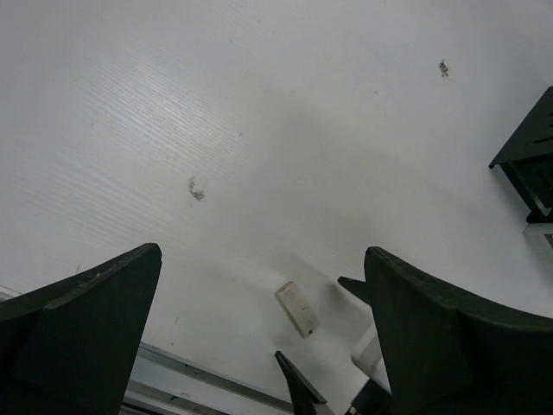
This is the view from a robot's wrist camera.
(1) What distance separates the surface at (334, 175) from the camera? I need it in cm.
Solution: 36.2 cm.
(2) Depth to the surface at (156, 103), please. I need it in cm.
Solution: 30.5 cm.
(3) farther from camera: the surface at (482, 181) or the surface at (297, 90)?
Solution: The surface at (482, 181).
(4) How far does the surface at (398, 14) lie from the point of view of this shot? I need it in cm.
Solution: 40.6 cm.
(5) How far off is the surface at (326, 239) from whoever took this picture? I need it in cm.
Solution: 35.5 cm.
